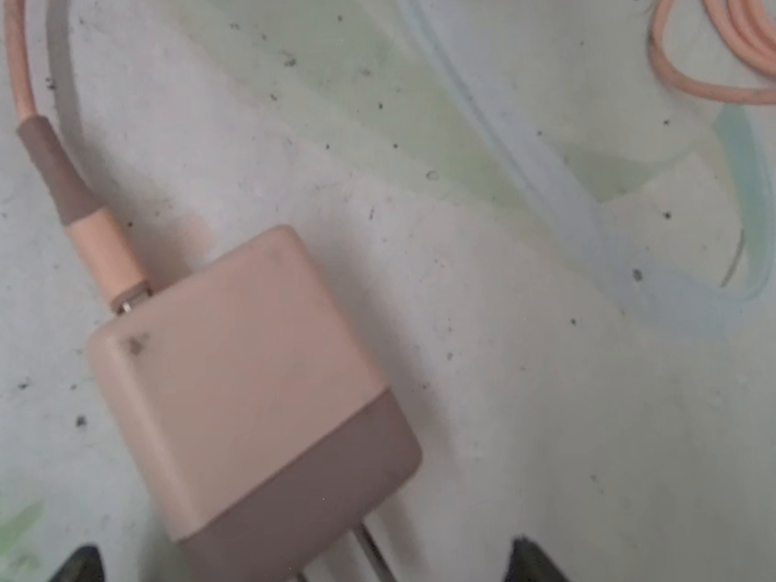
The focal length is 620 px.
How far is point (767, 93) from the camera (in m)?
0.173
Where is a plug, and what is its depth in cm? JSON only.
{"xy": [246, 389], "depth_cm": 9.9}
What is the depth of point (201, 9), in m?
0.139
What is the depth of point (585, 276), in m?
0.151
